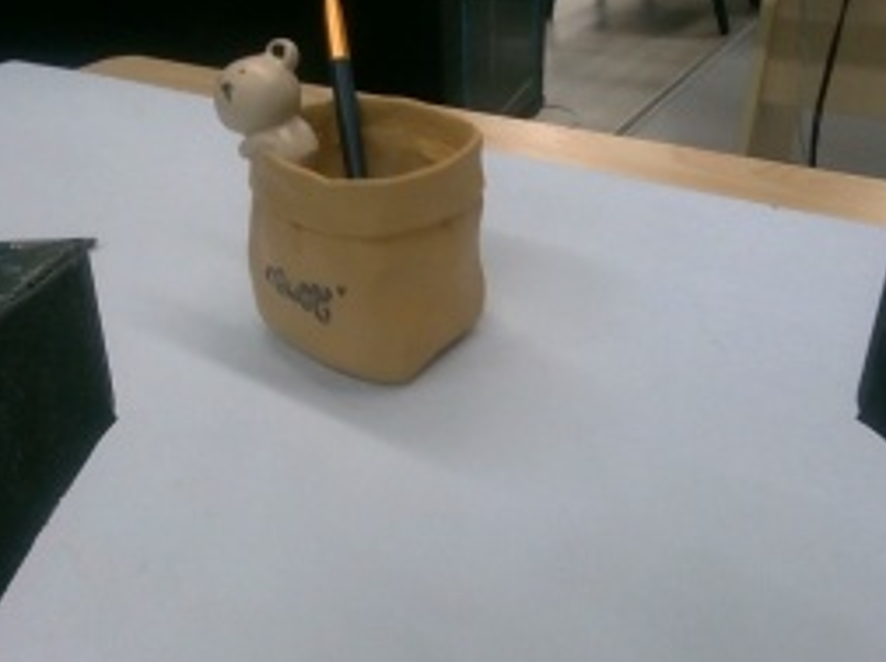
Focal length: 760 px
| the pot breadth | 0.078 metres |
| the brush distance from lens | 0.277 metres |
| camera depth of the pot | 0.233 metres |
